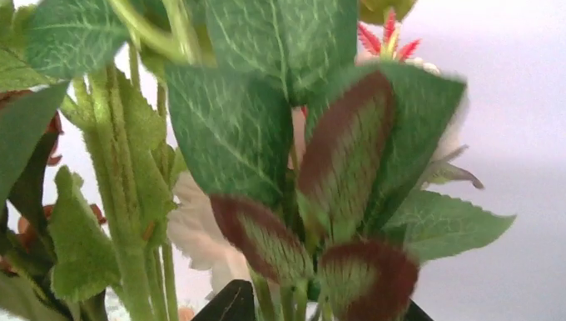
Question: Tell me how far into the scene the spot at (430,22) sits, measured from the camera.
Answer: Approx. 29.3 centimetres

Question: the depth at the spot at (310,250)?
Answer: Approx. 7.4 centimetres

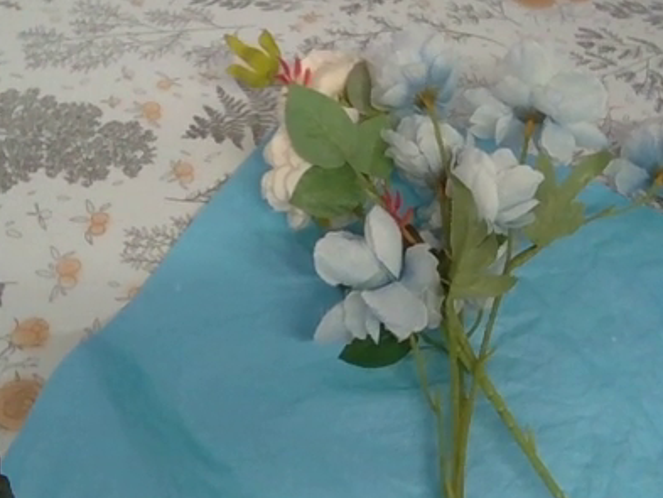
Question: Tell me how far into the scene the spot at (221,100) sits, measured from the camera.
Answer: Approx. 50.1 centimetres

Question: the depth at the spot at (344,208)?
Answer: Approx. 41.5 centimetres

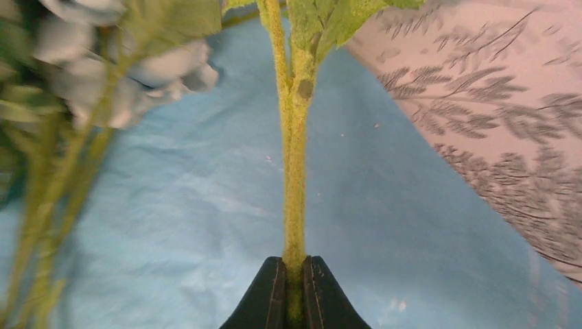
Question: Tell me how far into the scene the spot at (82,22) sits, measured from the camera.
Answer: Approx. 11.2 centimetres

Question: the depth at the spot at (15,179)?
Answer: Approx. 15.1 centimetres

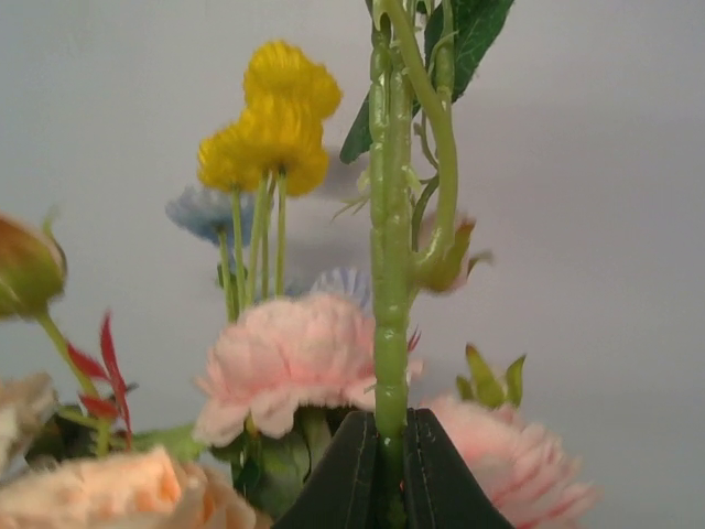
Question: Tell me how far into the scene the spot at (147,47) sits, measured from the camera.
Answer: Approx. 43.0 centimetres

Question: the depth at the spot at (551,119)?
Answer: Approx. 37.1 centimetres

